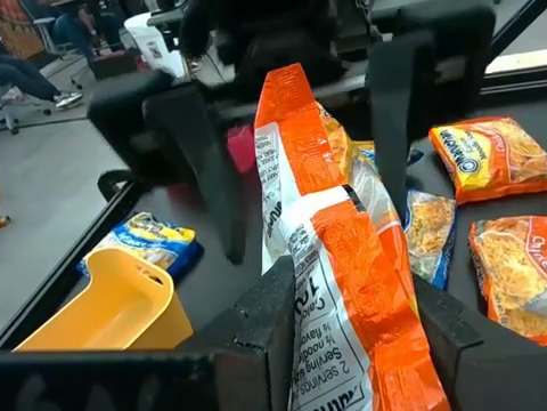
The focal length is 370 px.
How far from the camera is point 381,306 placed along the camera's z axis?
0.075m

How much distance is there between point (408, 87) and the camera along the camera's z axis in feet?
0.486

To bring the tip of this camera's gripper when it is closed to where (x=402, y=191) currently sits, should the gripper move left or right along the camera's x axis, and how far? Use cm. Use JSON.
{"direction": "right", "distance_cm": 2.8}

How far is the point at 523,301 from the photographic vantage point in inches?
10.57

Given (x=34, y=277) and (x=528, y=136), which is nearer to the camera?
(x=528, y=136)

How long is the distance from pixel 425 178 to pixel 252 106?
34.1 centimetres

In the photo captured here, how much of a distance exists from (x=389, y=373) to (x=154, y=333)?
276mm

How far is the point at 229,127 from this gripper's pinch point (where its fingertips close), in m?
0.107

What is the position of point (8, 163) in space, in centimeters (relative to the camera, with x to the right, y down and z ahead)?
(-231.5, -36.5, 342.1)

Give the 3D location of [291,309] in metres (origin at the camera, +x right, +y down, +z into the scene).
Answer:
(0.004, 0.023, 0.080)

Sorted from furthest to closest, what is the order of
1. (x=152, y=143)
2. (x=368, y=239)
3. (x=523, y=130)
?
(x=523, y=130), (x=152, y=143), (x=368, y=239)

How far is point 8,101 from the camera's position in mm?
4102

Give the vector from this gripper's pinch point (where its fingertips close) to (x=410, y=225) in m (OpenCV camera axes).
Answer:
(0.120, 0.000, 0.254)

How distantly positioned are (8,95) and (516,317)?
4.929m

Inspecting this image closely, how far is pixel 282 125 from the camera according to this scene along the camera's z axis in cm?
12.3

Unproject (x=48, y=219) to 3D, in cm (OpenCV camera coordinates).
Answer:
(-144.0, 9.2, 248.5)

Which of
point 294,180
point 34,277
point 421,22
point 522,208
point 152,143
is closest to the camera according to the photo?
point 294,180

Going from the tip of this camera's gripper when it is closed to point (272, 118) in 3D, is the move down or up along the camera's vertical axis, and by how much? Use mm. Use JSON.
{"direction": "up", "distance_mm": 50}

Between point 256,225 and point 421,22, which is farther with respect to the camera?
point 256,225

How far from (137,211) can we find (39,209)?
2.455 m

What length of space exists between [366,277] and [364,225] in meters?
0.014

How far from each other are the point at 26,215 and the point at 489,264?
2.965 m

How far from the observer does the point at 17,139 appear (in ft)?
12.556

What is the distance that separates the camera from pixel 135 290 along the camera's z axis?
1.389 feet

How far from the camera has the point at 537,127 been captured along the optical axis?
1.549ft

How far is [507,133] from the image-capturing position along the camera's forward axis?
433mm

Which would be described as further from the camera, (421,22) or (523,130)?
(523,130)
